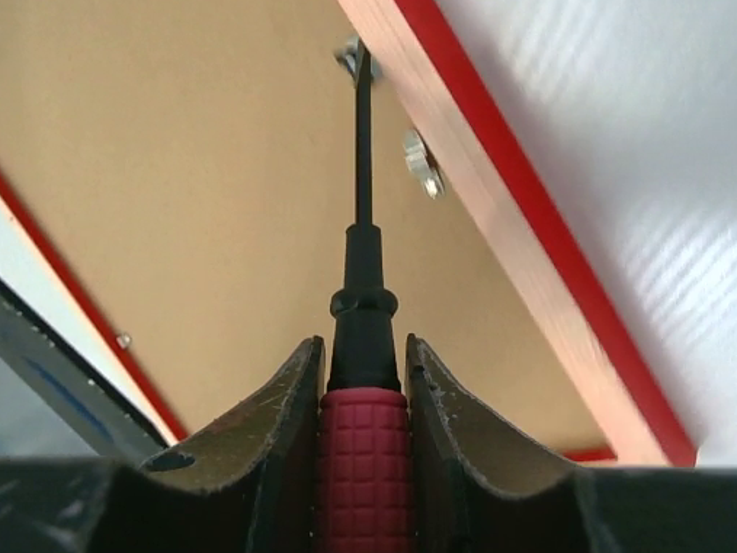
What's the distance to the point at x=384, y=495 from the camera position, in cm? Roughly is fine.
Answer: 11 centimeters
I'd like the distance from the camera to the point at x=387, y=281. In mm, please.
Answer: 224 millimeters
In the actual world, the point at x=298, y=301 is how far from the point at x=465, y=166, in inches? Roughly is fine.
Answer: 5 inches
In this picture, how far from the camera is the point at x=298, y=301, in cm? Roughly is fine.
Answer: 26 centimeters
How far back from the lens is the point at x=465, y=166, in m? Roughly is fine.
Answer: 0.17 meters
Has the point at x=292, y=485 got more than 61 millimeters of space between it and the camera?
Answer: Yes
